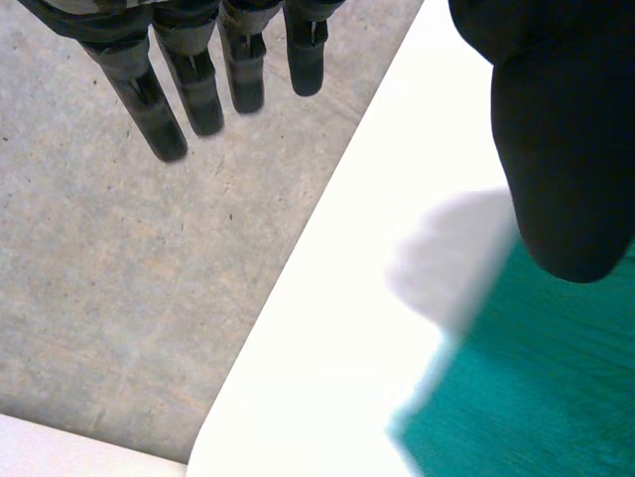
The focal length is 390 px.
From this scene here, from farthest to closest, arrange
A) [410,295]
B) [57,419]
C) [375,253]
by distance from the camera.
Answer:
1. [57,419]
2. [375,253]
3. [410,295]

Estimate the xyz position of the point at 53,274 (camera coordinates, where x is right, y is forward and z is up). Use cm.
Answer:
(-34.0, 49.5, -4.2)

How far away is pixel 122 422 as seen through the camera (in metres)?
0.550

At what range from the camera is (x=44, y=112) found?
18.22 inches

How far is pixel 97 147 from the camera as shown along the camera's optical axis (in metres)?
0.483

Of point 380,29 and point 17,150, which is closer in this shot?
point 17,150

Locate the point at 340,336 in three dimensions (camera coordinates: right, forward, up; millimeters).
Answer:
(17, 300, -73)

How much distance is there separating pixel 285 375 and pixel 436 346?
0.207 meters

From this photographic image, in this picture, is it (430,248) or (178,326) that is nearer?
(430,248)

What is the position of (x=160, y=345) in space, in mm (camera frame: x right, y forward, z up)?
(-222, 545, -145)

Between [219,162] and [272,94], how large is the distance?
115 mm

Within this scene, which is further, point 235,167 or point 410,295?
point 235,167

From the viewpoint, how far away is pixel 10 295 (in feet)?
1.600

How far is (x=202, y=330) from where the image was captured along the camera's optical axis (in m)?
0.556

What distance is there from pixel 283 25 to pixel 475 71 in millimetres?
311

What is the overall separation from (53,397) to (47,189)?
0.916ft

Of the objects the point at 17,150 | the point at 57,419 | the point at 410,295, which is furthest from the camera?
the point at 57,419

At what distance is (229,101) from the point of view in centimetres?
51.1

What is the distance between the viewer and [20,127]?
1.507 feet

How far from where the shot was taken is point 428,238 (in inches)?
9.95

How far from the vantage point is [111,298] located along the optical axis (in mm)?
518

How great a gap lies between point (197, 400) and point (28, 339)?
0.779ft

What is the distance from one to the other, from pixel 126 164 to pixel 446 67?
39.3cm
